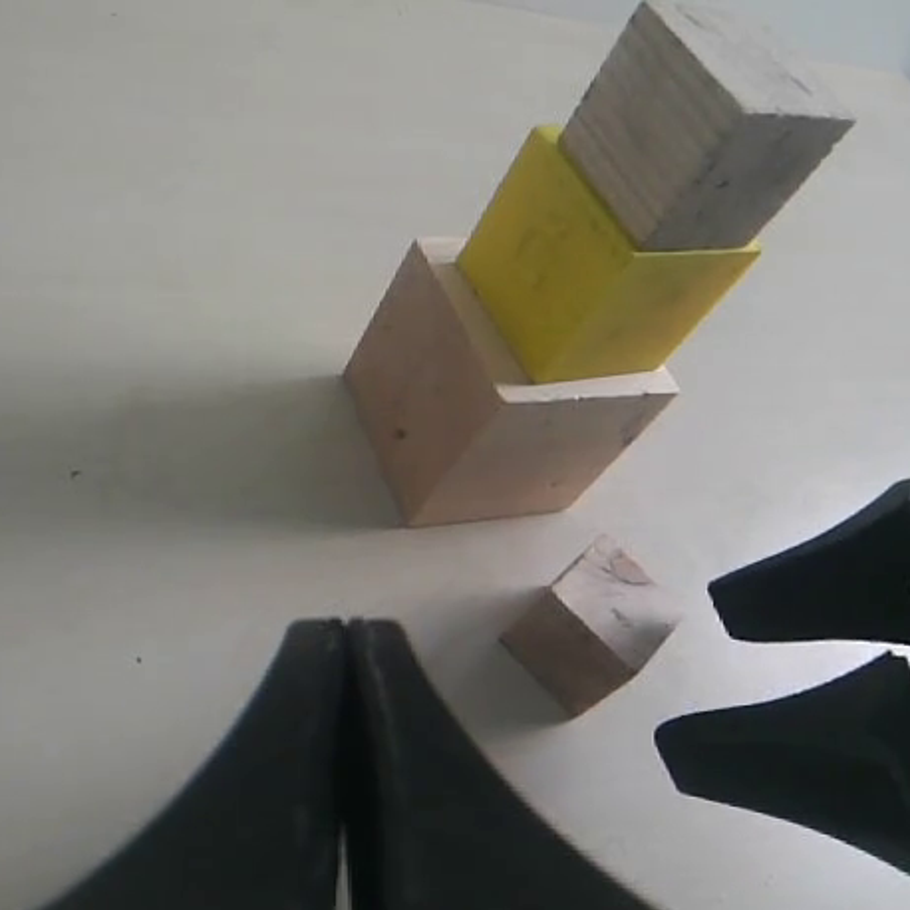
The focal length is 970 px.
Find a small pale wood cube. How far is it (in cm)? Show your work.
Position in the image: (597, 624)
Opposite edges: (540, 682), (647, 575)
Size in the image = √((647 − 540)² + (682 − 575)²) = 151 px
Physical size ≈ 5.4 cm
Depth = focal length × physical size ÷ size in the image = 970 × 5.4 ÷ 151 = 34.7 cm
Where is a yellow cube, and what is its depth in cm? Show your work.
Position in the image: (583, 306)
Opposite edges: (483, 216), (684, 336)
Size in the image = √((684 − 483)² + (336 − 216)²) = 234 px
Physical size ≈ 8.0 cm
Depth = focal length × physical size ÷ size in the image = 970 × 8.0 ÷ 234 = 33.2 cm
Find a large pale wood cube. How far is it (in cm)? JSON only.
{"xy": [473, 442], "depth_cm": 33.5}
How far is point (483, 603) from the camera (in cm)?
36.6
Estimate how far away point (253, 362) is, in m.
0.399
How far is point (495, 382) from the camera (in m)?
0.323
